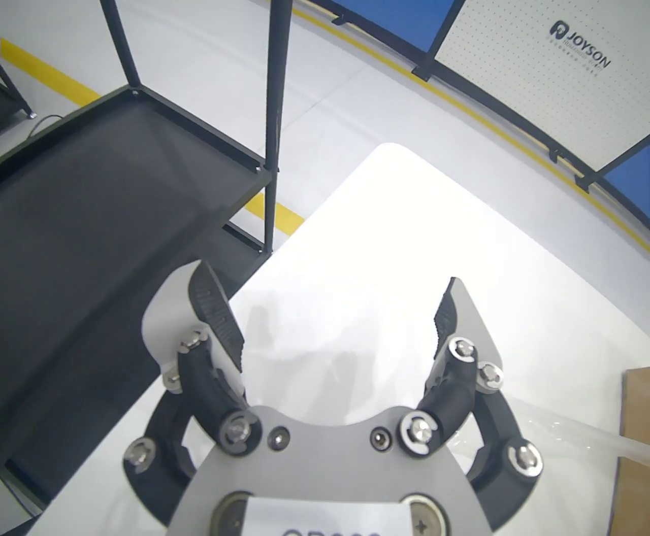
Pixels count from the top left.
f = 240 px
Pixel (143, 37) is more remote from the camera than pixel (462, 238) by 36.3 in.
From the lens, pixel (533, 331) is about 8.8 in away.
Of pixel (230, 59) and pixel (252, 189), the lower depth value goes to pixel (252, 189).
The distance between the lens and pixel (131, 295) is 13.5 in.
Looking through the camera, pixel (357, 97) is about 55.2 in away.
Pixel (252, 189) and pixel (143, 37) are 61.4 in apart.
In the real scene, pixel (131, 295) and pixel (462, 238) are separated by 17.6 in, point to point.
